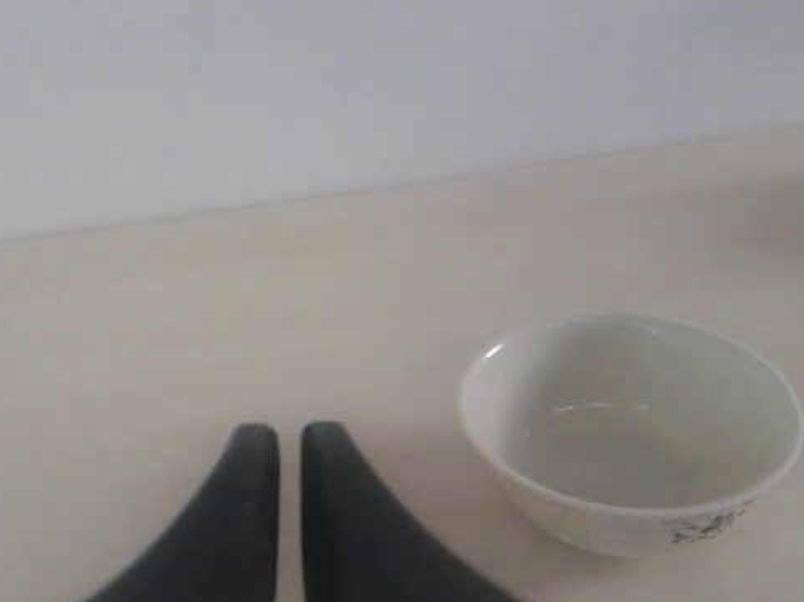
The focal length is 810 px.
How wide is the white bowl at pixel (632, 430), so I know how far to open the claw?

Probably around 12.1 cm.

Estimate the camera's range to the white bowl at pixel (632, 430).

I'd say 37.4 cm.

